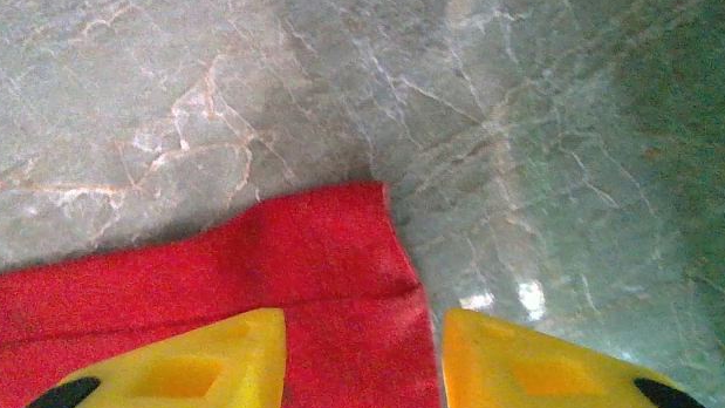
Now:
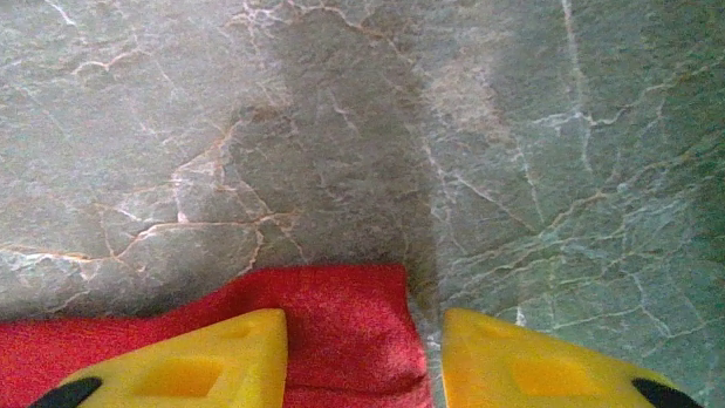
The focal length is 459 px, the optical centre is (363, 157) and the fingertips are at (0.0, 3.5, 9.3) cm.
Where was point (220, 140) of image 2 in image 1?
[206, 73]
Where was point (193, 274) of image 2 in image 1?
[200, 193]
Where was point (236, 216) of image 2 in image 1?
[227, 137]
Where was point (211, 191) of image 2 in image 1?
[204, 118]
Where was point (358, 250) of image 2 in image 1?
[331, 155]
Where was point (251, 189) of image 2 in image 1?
[236, 112]
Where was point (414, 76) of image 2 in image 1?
out of view
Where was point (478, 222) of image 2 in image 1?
[428, 119]
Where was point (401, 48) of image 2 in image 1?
out of view
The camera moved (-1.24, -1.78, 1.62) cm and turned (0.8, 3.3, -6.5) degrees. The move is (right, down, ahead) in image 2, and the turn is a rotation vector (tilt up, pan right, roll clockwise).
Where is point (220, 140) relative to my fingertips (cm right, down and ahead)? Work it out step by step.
Same point in image 1: (206, 73)
Lens distortion: small
Without the rotation = (206, 73) rotated by (-0.8, -3.3, 6.5) degrees = (187, 59)
Disparity in y = 59 - 140 = -81 px
Pixels from centre = 59 - 157 = -98 px
Depth = (focal length · move down - pixels from centre · move ahead) / disparity = (459 · (-1.78) - (-98) · 1.62) / (-81) = (-817.02 - (-158.76)) / (-81) = -658.26 / (-81) = 8.1 cm
Right of the camera = (x - centre x) · depth / focal length = (220 - 363) · 8.1 / 459 = -2.5 cm
Down from the camera = (y - centre y) · depth / focal length = (140 - 157) · 8.1 / 459 = -0.3 cm
Offset = (right, down, depth) - fingertips = (-2.5, -0.3, 8.1) - (0.0, 3.5, 9.3) = (-2.5, -3.8, -1.2) cm
If I closed now, would that point be between the fingertips? no
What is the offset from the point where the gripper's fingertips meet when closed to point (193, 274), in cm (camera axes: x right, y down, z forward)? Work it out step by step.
Same point in image 1: (200, 193)
Lens distortion: small
Without the rotation = (200, 193) rotated by (-0.8, -3.3, 6.5) degrees = (166, 180)
Disparity in y = 180 - 274 = -94 px
Pixels from centre = 180 - 157 = 23 px
Depth = (focal length · move down - pixels from centre · move ahead) / disparity = (459 · (-1.78) - 23 · 1.62) / (-94) = (-817.02 - 37.26) / (-94) = -854.28 / (-94) = 9.1 cm
Right of the camera = (x - centre x) · depth / focal length = (193 - 363) · 9.1 / 459 = -3.4 cm
Down from the camera = (y - centre y) · depth / focal length = (274 - 157) · 9.1 / 459 = 2.3 cm
Offset = (right, down, depth) - fingertips = (-3.4, 2.3, 9.1) - (0.0, 3.5, 9.3) = (-3.4, -1.2, -0.2) cm
If I closed now, would that point be between the fingertips? maybe
